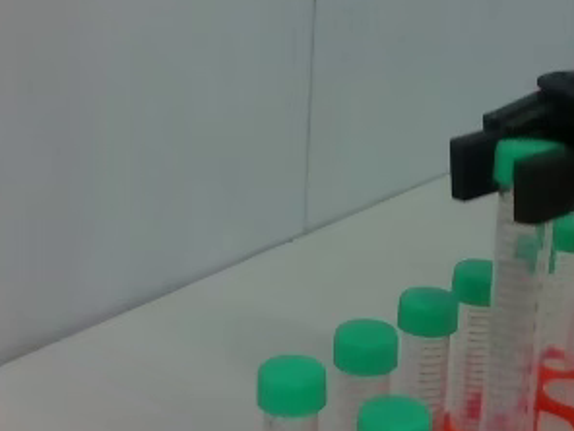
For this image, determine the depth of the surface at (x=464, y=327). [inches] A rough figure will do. 17 in
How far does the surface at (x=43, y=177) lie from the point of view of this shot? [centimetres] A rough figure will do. 58 cm
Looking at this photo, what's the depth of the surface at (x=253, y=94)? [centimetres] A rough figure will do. 68 cm
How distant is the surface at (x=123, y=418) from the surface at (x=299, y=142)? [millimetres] 247 mm
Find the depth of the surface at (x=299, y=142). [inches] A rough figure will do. 29 in
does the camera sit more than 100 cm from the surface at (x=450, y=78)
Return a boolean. false
